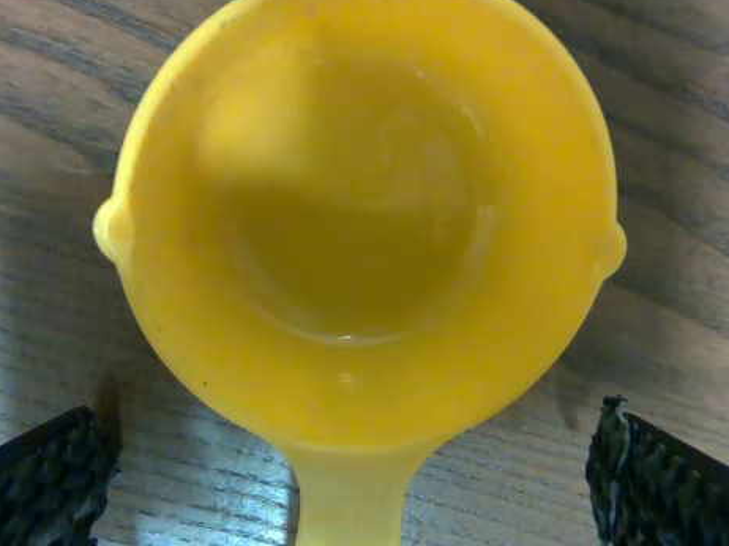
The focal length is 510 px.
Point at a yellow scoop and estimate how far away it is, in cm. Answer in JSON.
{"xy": [358, 215], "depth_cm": 9.4}
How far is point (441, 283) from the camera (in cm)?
9.6
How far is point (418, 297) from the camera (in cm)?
9.6
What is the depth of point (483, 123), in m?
0.088
